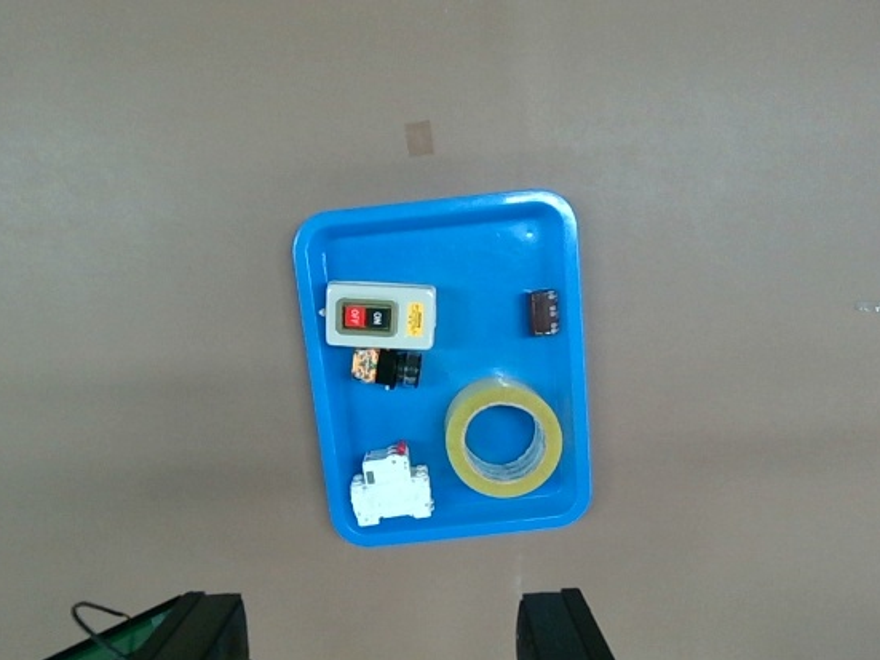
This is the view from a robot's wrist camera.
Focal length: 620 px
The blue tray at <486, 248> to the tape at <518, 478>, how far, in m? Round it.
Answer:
0.23 m
